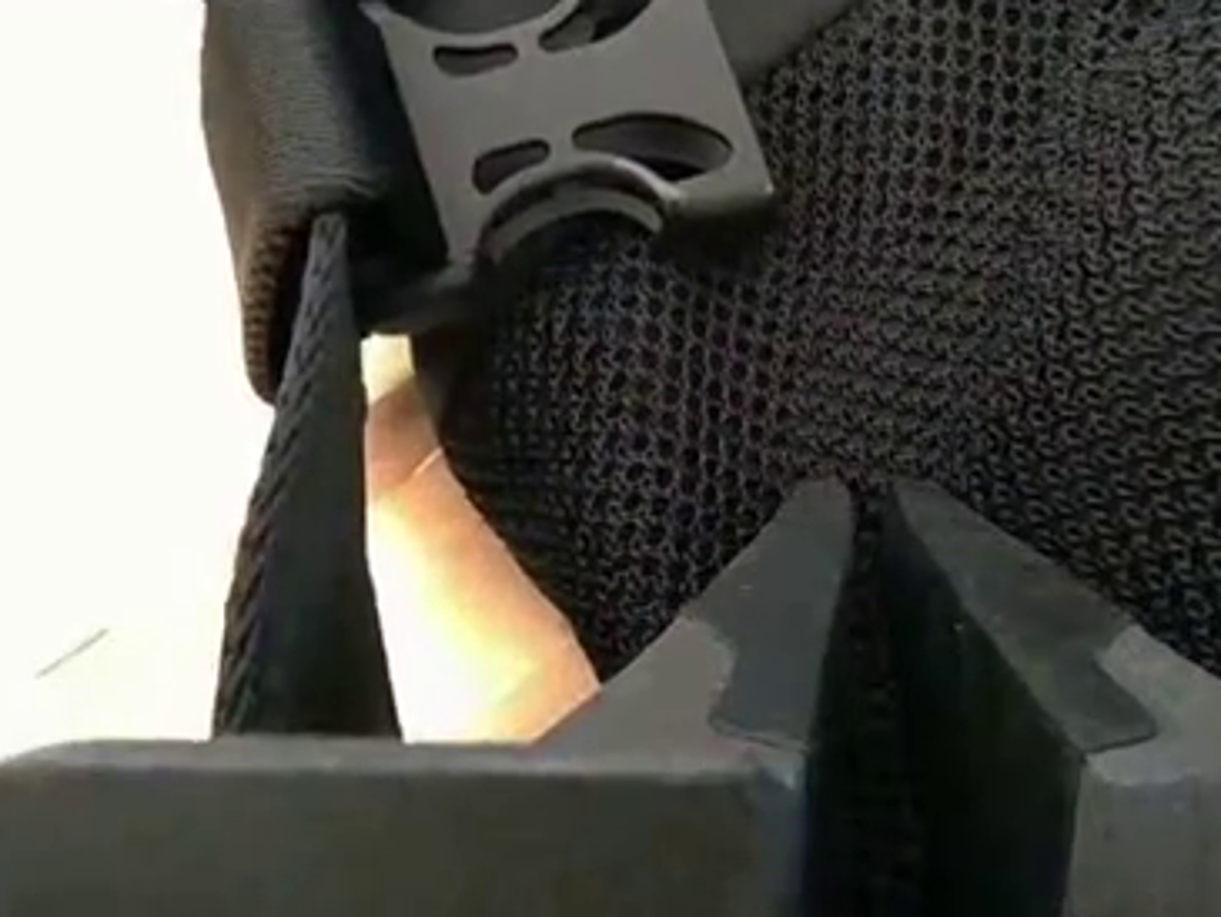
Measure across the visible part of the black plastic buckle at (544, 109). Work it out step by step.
Physical size ≈ 3.3 cm
Endpoints: (417, 144), (727, 60)
Size in pixels = √((727 - 417)² + (144 - 60)²) = 321 px
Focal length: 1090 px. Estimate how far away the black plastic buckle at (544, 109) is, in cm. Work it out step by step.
Depth = focal length · physical size / size in pixels = 1090 · 3.3 / 321 = 11.2 cm
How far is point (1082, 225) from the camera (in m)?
0.110
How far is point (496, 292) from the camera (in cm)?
11.1
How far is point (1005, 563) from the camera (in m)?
0.086
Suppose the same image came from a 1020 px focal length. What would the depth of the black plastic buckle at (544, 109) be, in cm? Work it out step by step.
Depth = focal length · physical size / size in pixels = 1020 · 3.3 / 321 = 10.5 cm
